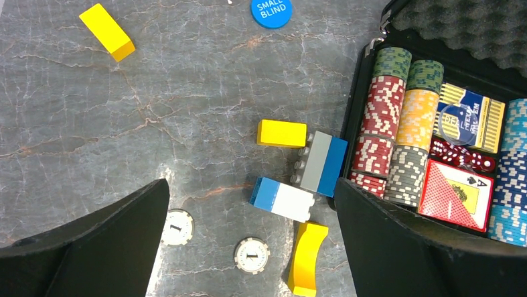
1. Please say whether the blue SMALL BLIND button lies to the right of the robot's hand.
yes
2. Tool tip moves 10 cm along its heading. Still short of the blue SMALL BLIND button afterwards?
yes
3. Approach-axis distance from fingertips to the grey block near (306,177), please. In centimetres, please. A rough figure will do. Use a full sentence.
The forward offset of the grey block near (306,177) from the gripper's fingertips along the gripper's pointing direction is 9 cm.
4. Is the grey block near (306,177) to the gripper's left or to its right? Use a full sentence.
To bring the tool in line with the grey block near (306,177), nudge it right.
